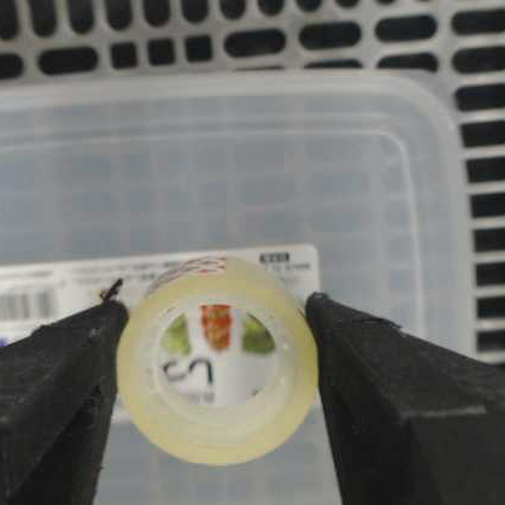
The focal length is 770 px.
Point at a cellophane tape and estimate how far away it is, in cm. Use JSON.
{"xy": [218, 359], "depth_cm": 24.0}
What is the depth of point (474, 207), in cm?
31.6
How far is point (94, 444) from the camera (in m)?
0.142
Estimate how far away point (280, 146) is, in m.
0.231
